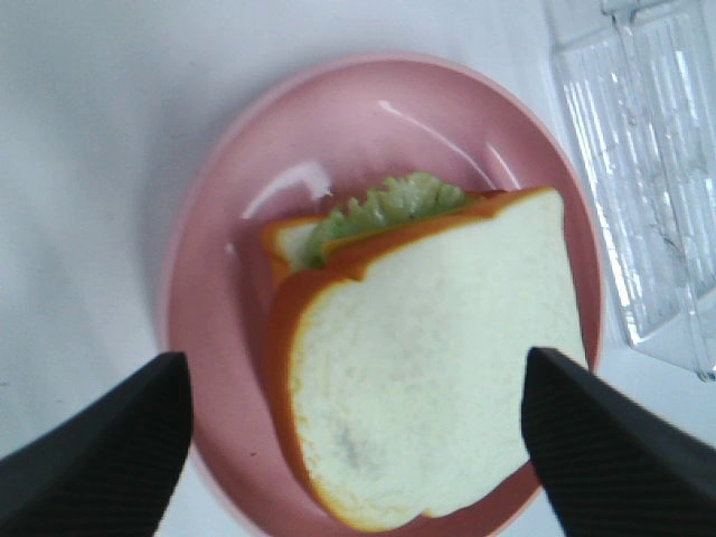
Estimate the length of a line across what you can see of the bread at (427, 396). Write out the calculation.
Actual size ≈ 10.8 cm
Endpoints: (406, 225), (443, 515)
Size in the image = √((443 - 406)² + (515 - 225)²) = 292 px
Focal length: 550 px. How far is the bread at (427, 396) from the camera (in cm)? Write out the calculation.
Depth = focal length × actual size / size in the image = 550 × 10.8 / 292 = 20.3 cm
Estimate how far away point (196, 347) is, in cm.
20.4
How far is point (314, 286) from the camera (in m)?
0.18
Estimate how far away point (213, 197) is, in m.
0.20
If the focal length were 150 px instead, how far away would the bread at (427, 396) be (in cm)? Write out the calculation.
Depth = focal length × actual size / size in the image = 150 × 10.8 / 292 = 5.5 cm
